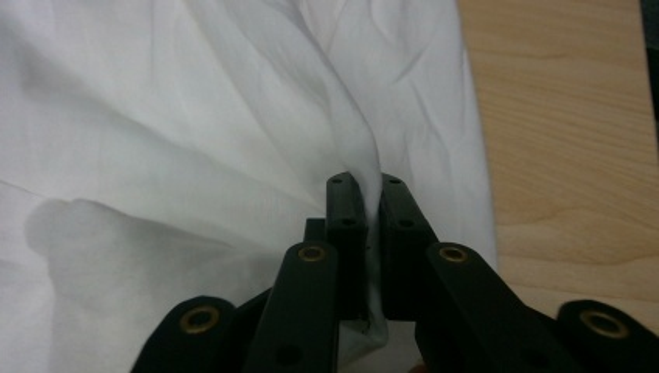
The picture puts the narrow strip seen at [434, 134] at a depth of 0.152 m.
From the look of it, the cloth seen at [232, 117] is 0.157 m from the camera.
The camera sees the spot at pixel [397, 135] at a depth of 0.153 m.
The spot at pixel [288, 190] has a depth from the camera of 0.133 m.
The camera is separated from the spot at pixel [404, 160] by 0.144 m.
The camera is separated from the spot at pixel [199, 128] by 0.155 m.
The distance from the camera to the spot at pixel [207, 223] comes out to 0.126 m.
